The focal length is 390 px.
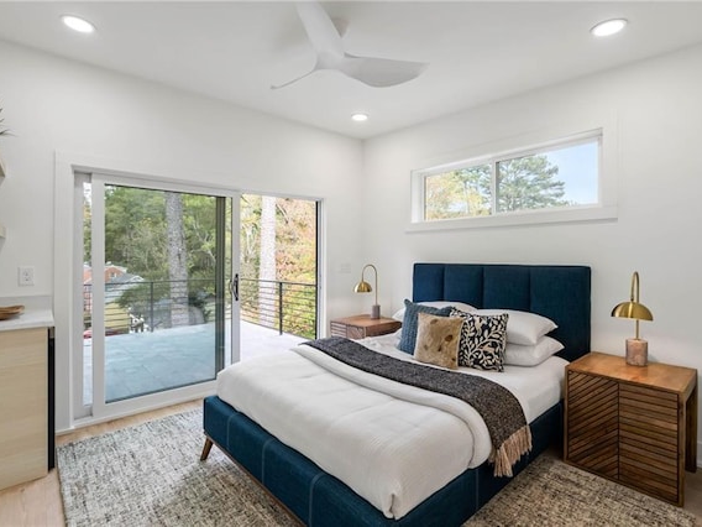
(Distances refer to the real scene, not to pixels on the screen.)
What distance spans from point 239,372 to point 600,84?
3307 millimetres

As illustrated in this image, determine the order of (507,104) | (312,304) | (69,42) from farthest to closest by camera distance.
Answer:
(312,304) > (507,104) > (69,42)

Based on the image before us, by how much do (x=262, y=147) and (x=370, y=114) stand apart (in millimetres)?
1129

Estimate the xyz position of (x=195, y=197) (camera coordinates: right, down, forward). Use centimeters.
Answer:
(-143, -61, 356)

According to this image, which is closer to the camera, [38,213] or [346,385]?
[346,385]

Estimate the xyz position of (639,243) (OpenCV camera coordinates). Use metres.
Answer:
(2.02, -0.14, 2.71)

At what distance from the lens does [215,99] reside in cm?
355

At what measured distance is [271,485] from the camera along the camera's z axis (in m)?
1.93

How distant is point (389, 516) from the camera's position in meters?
1.45

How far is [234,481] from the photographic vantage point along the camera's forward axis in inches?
89.1

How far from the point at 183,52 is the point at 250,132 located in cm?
110

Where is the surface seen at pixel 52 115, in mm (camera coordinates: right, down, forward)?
(-2143, -1060, 2782)

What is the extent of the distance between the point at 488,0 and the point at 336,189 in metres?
2.63

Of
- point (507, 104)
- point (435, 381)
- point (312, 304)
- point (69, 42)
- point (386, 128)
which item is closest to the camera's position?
point (435, 381)

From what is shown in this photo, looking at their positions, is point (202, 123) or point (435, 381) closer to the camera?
point (435, 381)

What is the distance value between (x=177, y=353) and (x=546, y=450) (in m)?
3.07

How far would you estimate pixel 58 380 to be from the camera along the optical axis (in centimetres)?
281

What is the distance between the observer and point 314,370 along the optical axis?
2.48 m

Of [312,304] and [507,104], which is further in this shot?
[312,304]

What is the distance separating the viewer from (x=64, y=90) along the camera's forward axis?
282 centimetres

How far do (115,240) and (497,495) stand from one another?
3.25m

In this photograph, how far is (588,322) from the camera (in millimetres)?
2918

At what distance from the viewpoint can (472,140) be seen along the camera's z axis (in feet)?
12.0
